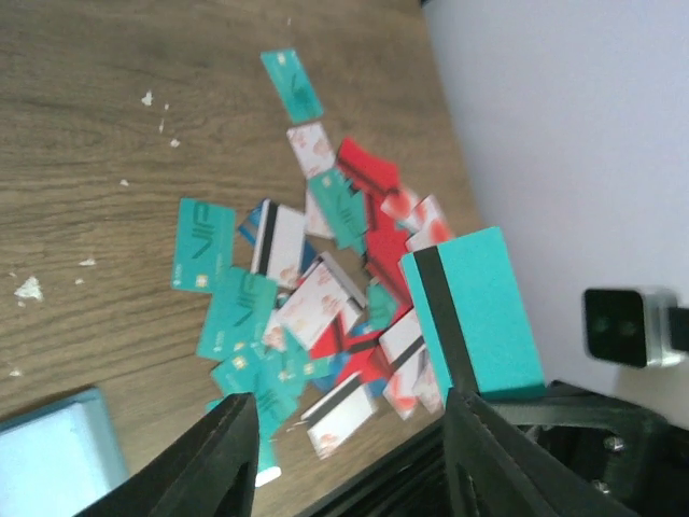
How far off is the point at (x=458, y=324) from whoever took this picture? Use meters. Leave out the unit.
0.194
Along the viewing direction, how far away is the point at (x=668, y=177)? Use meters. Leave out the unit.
0.561
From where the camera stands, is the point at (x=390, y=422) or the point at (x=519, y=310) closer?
point at (x=519, y=310)
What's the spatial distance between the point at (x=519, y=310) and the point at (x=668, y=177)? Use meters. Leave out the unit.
0.521
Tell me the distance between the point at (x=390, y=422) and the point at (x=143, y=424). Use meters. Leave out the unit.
0.279
